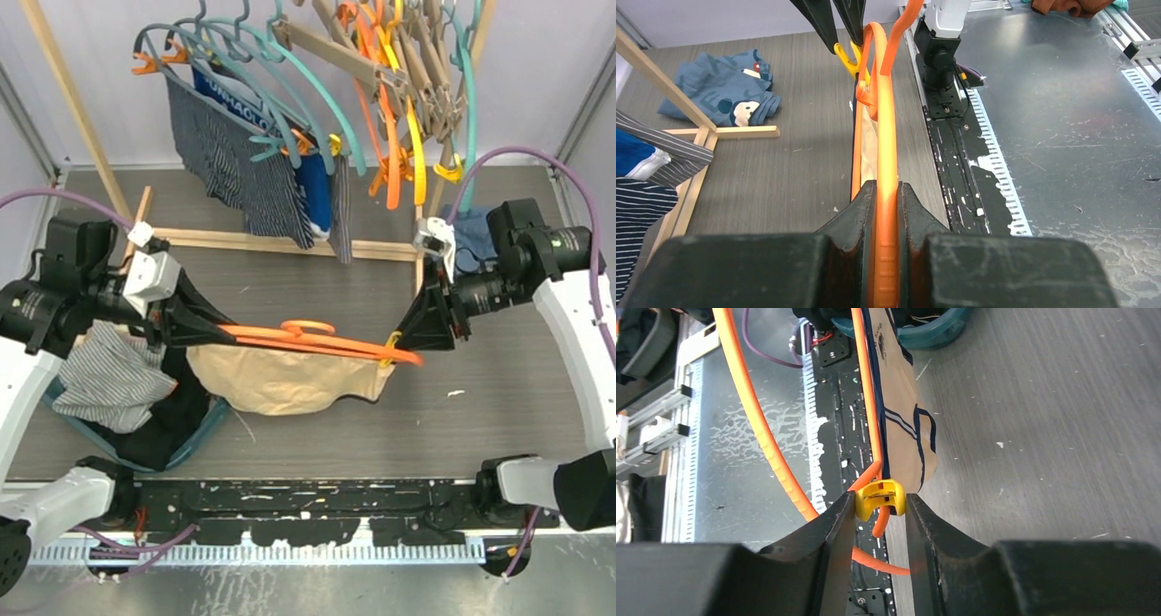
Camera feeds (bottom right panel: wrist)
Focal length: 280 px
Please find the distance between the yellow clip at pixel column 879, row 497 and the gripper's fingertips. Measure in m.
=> About 0.005 metres.
